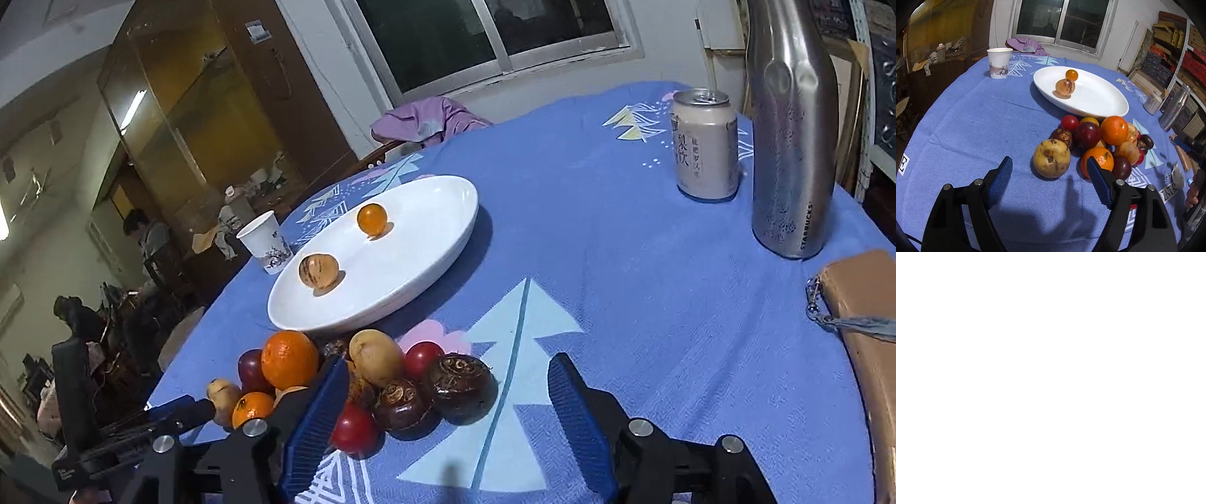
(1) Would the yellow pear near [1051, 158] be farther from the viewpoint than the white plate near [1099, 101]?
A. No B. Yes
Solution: A
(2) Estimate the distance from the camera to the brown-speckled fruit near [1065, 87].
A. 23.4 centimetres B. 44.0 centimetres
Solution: A
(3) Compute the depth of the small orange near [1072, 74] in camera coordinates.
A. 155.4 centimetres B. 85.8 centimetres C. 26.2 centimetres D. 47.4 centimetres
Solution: C
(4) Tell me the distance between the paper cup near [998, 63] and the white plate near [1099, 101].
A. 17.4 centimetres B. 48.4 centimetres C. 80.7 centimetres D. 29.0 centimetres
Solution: D
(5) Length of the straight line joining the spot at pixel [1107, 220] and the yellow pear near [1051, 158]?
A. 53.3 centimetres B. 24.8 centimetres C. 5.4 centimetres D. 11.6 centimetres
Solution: D
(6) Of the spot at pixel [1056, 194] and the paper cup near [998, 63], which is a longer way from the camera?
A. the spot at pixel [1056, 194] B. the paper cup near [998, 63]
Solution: B
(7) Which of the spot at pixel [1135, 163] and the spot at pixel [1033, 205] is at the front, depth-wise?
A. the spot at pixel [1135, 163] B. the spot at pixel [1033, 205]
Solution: B
